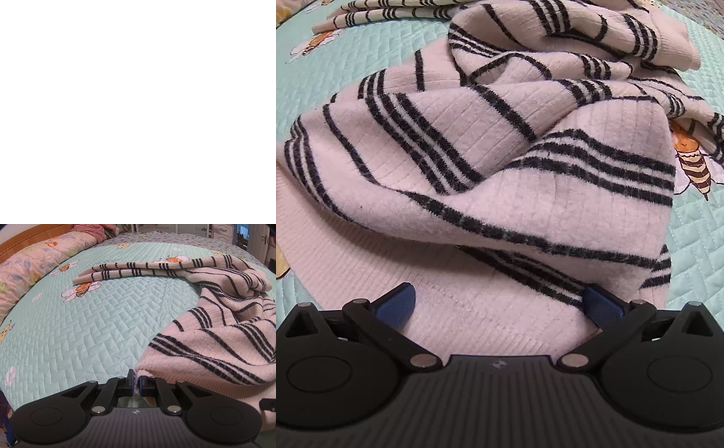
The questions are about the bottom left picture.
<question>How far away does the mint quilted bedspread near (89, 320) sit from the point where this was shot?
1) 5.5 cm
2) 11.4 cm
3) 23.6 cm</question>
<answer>3</answer>
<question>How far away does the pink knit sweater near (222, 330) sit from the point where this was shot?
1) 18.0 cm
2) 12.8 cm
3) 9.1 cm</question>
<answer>2</answer>
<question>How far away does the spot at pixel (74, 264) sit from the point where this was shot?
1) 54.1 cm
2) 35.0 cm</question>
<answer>1</answer>
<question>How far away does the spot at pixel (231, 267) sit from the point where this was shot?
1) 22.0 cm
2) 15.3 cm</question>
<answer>1</answer>
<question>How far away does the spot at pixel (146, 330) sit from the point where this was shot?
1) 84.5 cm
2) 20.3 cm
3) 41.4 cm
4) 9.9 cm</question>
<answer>2</answer>
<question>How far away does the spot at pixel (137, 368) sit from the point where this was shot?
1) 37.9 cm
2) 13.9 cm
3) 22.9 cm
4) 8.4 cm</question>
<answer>2</answer>
